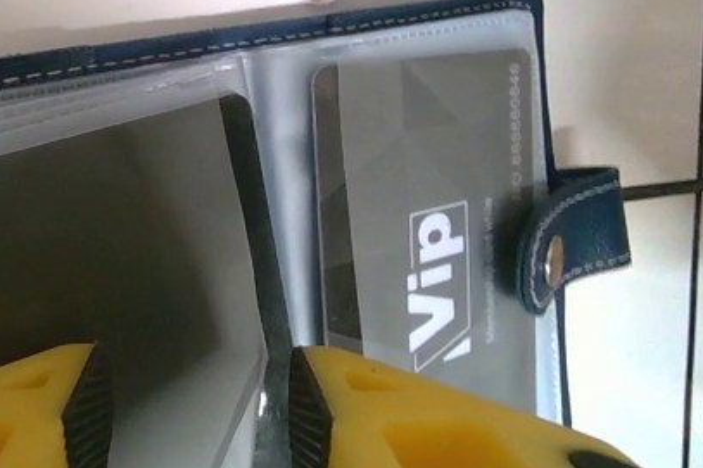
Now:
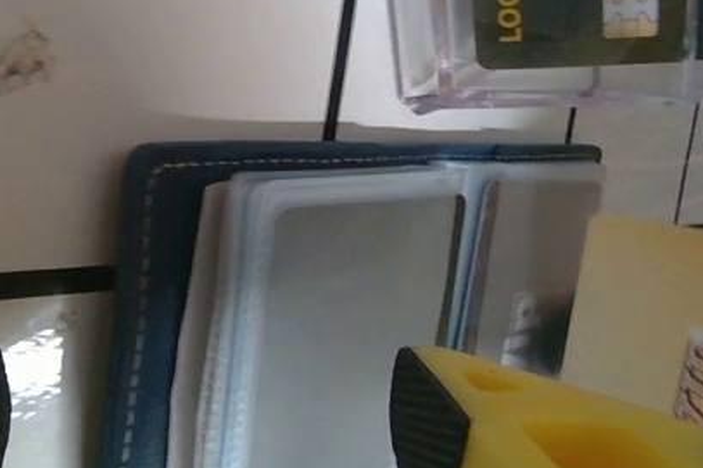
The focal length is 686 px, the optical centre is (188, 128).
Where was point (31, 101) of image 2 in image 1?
out of view
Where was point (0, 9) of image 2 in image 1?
out of view
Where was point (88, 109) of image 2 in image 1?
out of view
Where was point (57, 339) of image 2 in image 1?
out of view
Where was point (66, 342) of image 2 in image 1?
out of view
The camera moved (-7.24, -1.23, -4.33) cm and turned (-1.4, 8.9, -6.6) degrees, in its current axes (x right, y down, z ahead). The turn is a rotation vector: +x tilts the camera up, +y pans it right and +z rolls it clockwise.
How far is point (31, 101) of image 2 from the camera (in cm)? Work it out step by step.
In image 1: out of view, so can't triangulate
Depth by eye ≈ 9.2 cm
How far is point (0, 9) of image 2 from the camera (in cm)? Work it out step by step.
In image 1: out of view, so can't triangulate
Depth by eye ≈ 8.8 cm
